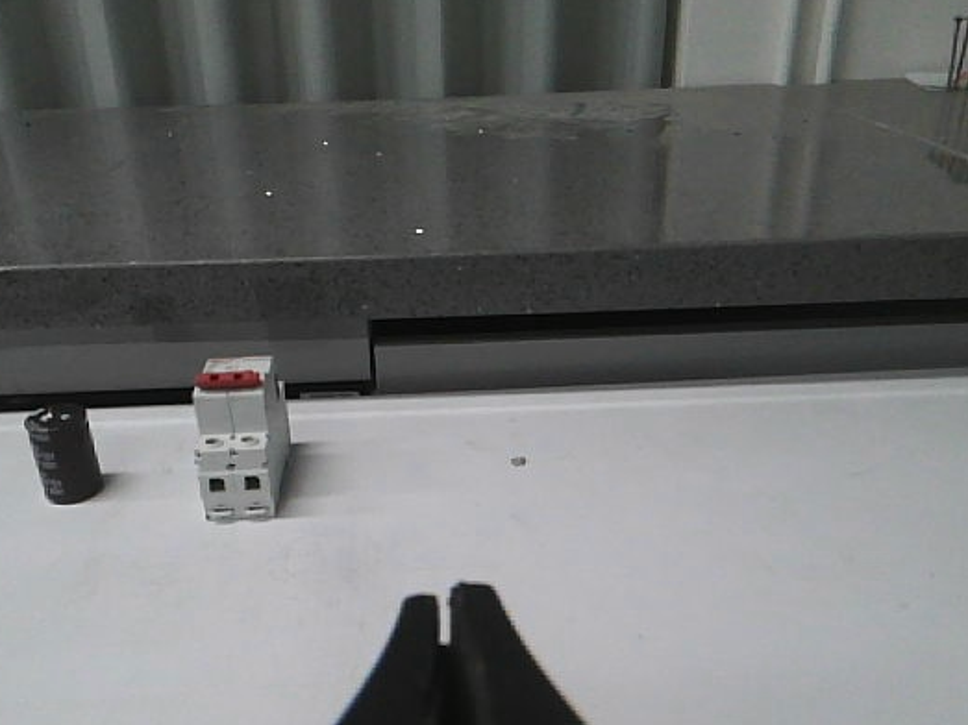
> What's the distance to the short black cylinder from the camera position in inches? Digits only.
18.5
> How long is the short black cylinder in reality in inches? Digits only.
2.1
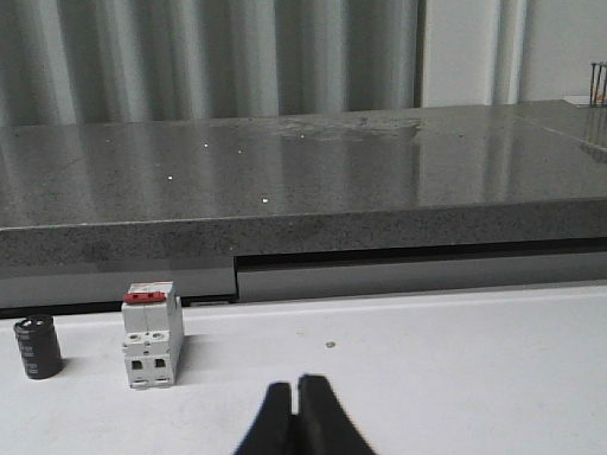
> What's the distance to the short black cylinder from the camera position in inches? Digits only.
18.5
